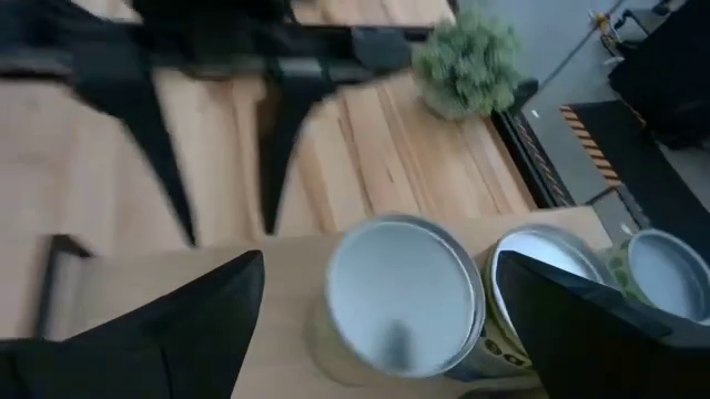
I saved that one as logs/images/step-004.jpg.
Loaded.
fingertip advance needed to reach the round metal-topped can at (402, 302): 2.9 cm
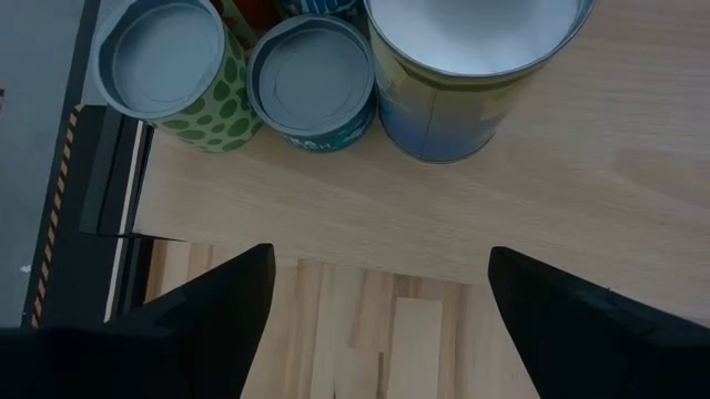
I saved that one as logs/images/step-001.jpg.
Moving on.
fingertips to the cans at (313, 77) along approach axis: 9.7 cm
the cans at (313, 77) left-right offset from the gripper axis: left by 3.3 cm
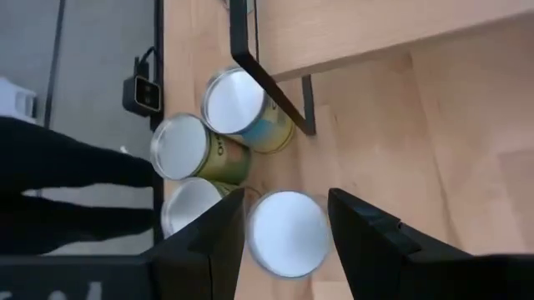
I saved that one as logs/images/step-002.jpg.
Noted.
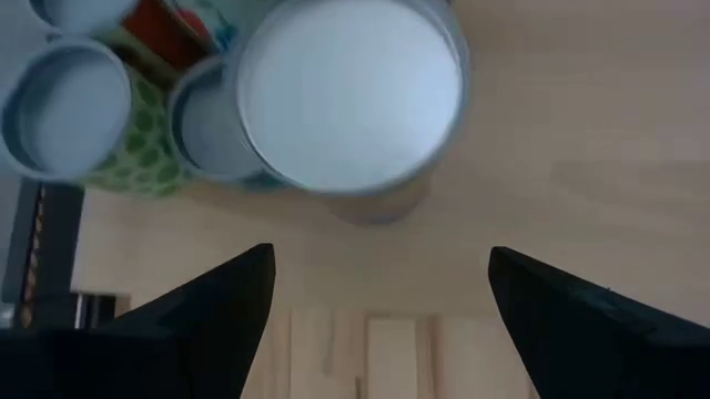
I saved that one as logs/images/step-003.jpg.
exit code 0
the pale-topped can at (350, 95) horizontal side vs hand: left
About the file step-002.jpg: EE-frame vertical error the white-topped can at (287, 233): down by 7.4 cm
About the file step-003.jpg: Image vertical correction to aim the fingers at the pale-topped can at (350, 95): up
